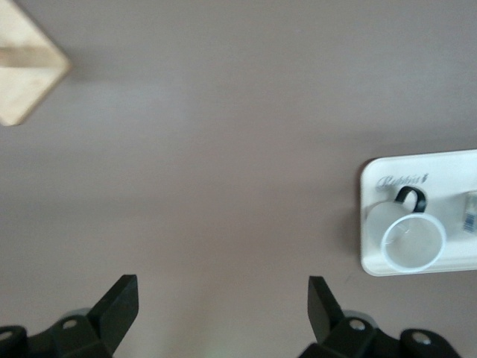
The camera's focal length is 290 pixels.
end effector lateral offset to the tray located at 380,201	Right by 26 centimeters
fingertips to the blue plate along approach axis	Not in frame
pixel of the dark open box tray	Not visible
